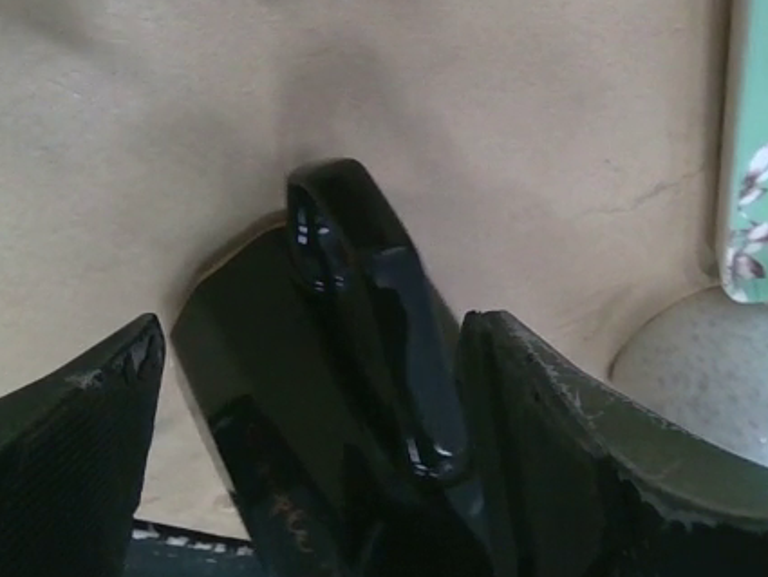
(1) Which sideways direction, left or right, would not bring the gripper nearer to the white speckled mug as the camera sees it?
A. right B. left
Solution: B.
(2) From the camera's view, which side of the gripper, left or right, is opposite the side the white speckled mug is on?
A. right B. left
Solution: B.
